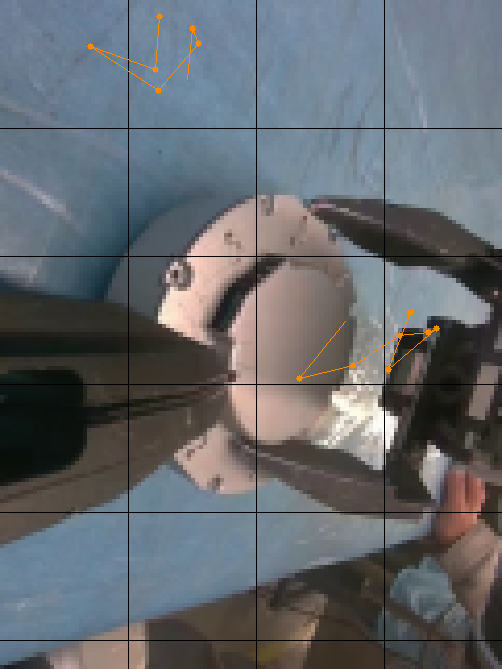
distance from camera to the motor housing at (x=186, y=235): 0.098 m
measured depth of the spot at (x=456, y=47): 0.258 m
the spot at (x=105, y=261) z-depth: 0.110 m
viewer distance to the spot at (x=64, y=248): 0.102 m
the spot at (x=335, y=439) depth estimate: 0.252 m
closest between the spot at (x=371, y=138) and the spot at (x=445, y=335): the spot at (x=445, y=335)
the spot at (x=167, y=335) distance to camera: 0.082 m
